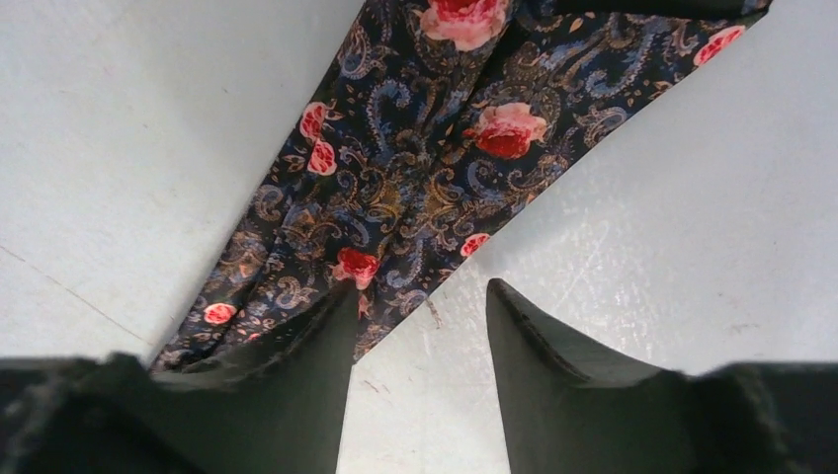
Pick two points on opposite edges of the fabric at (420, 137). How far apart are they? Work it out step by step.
Physical size: about 6.9 cm
Edges: (343, 45), (498, 228)
Size in the image = sqrt((498 - 343)^2 + (228 - 45)^2) = 240 px
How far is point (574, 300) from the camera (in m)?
0.163
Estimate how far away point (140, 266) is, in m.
0.154
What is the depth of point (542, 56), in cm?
10.2
